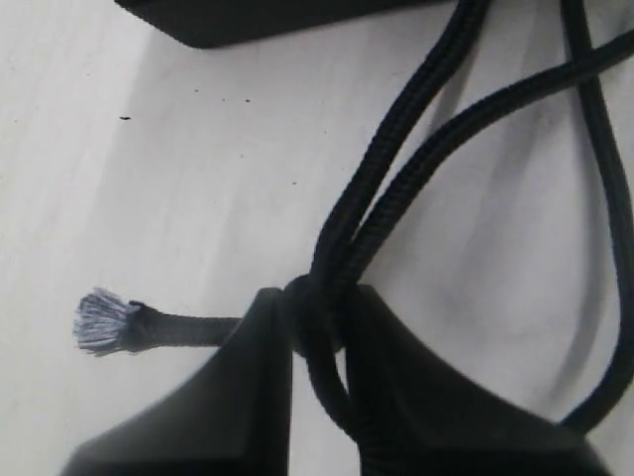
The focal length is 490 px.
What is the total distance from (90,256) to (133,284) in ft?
0.088

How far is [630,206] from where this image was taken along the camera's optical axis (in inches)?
7.60

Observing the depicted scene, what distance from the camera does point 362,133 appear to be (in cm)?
22.1

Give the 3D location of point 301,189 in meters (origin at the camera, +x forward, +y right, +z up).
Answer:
(0.226, -0.006, 0.012)

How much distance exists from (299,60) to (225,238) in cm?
9.0

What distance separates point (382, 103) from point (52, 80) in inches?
6.62

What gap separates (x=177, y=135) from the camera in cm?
23.8

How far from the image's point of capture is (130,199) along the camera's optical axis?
0.243 metres

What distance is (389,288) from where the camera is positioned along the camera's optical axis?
0.218 metres

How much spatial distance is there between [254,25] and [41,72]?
0.392 ft

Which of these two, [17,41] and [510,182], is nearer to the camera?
[510,182]

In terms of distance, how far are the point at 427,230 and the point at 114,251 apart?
15.2 cm

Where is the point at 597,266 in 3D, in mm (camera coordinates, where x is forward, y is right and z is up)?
(202, 116, -21)

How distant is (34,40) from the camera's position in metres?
0.252

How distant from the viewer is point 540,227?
206mm

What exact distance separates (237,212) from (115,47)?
10.3 centimetres

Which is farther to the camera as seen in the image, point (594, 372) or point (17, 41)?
point (17, 41)

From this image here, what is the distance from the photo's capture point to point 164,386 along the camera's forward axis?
23.8 cm

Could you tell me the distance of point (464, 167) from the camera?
212mm

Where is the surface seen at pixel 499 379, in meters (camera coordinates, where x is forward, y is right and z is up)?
(0.208, 0.078, -0.069)

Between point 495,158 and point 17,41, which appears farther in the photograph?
point 17,41
